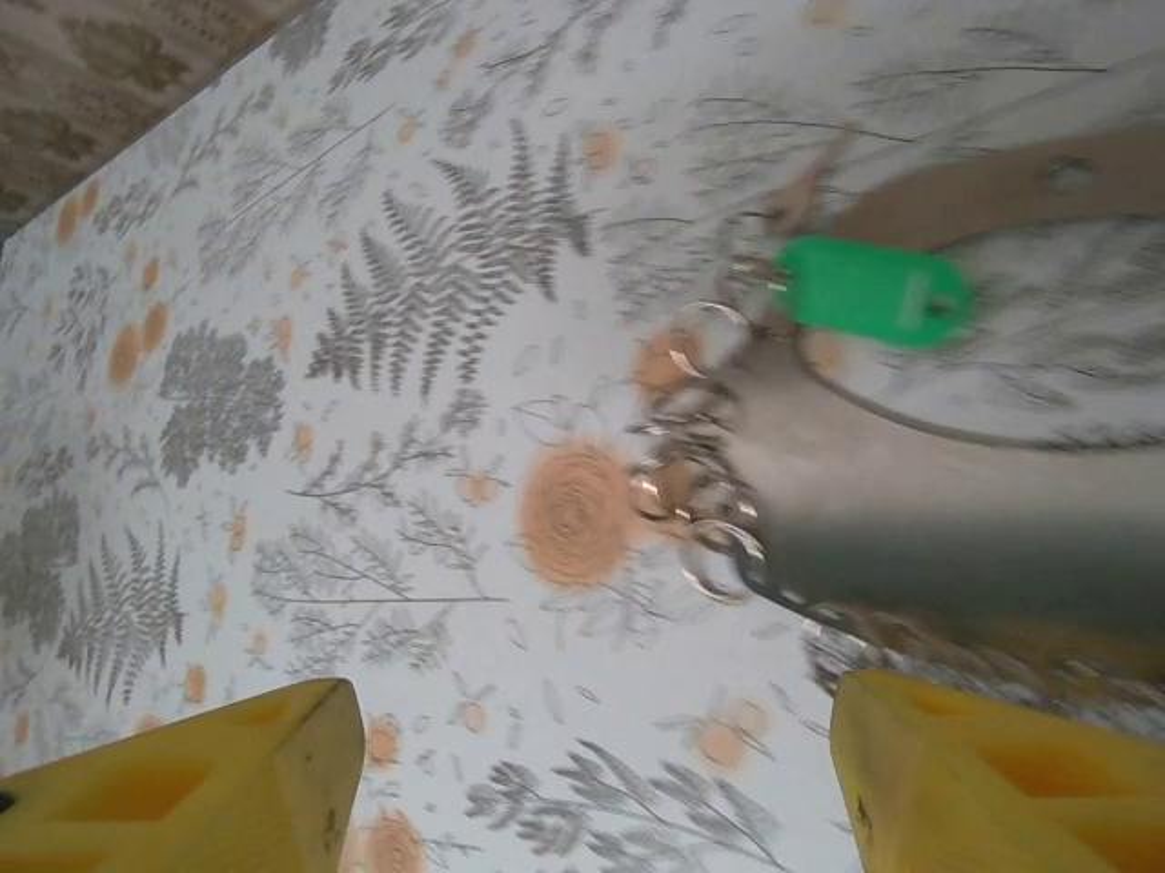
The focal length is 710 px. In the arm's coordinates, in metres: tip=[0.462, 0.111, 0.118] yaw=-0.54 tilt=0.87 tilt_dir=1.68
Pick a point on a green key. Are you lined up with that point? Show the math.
Green key: at (869, 291)
Spot straight below the gripper: (835, 649)
Gap right in the picture: about 0.019 m
Gap up in the picture: about 0.085 m
Picture right, in the arm's axes = (cos(yaw), sin(yaw)) = (cos(-0.54), sin(-0.54)) = (0.858, -0.514)
Picture up, in the arm's axes = (-sin(yaw), cos(yaw)) = (0.514, 0.858)
Move = gap right * picture right + gap up * picture up = 0.019 * (0.858, -0.514) + 0.085 * (0.514, 0.858) = (0.060, 0.063) m
New position = tip + move = (0.462, 0.111) + (0.060, 0.063) = (0.522, 0.174) m
Distance to move = sqrt(0.060^2 + 0.063^2) = 0.087 m
Lined up (within 0.02 m)? 0.087 >= 0.02, so no
